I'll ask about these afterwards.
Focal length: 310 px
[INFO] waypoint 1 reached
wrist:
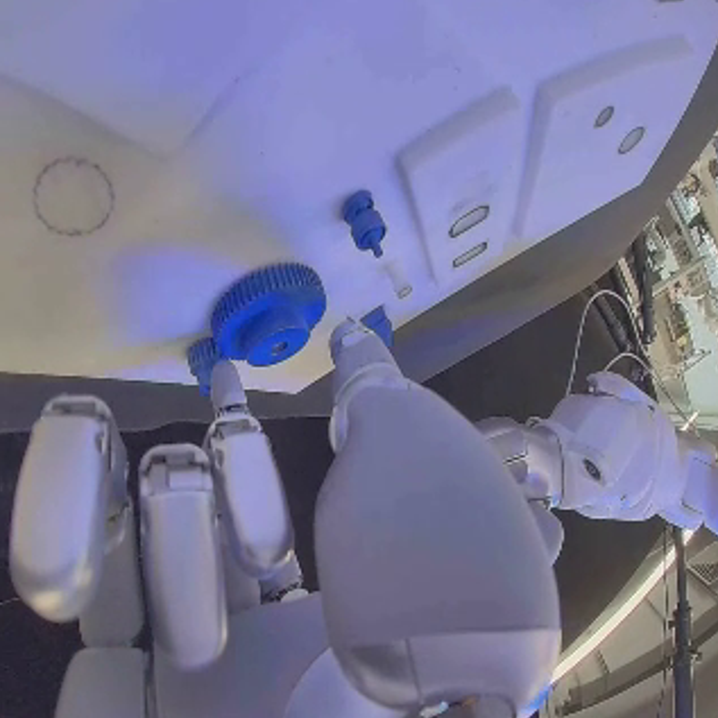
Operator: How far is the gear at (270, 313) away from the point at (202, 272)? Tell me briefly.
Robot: Looks like 3.5 centimetres.
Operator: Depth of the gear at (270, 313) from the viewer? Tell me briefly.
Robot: Around 13.7 centimetres.
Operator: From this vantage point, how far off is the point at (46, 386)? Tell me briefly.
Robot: Roughly 10.3 centimetres from the viewpoint.
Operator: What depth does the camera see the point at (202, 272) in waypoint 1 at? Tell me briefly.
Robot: It's roughly 11.4 centimetres from the lens.
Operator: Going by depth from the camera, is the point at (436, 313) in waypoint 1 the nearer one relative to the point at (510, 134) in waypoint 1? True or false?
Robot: false
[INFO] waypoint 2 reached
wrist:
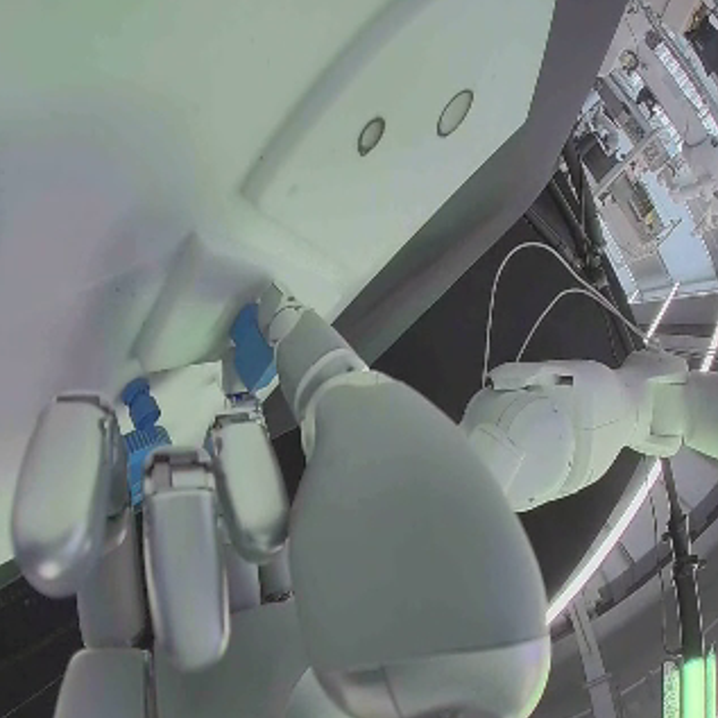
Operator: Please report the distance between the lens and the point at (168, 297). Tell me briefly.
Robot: 9.3 centimetres or so.
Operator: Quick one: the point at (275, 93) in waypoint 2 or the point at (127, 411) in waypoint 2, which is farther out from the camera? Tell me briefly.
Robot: The farther one is the point at (127, 411) in waypoint 2.
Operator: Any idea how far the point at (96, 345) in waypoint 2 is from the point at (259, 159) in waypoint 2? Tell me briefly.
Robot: Just about 7.4 centimetres.
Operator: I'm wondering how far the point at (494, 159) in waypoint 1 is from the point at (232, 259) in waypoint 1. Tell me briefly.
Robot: Best guess: 12.1 centimetres.
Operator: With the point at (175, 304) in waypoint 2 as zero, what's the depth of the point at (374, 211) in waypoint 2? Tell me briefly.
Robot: Around 5.9 centimetres, I think.
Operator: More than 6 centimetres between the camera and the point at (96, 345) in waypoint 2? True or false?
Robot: true
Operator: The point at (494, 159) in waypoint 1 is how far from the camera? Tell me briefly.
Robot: 12.6 centimetres.
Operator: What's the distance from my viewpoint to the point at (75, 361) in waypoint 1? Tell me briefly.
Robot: Roughly 10.5 centimetres.
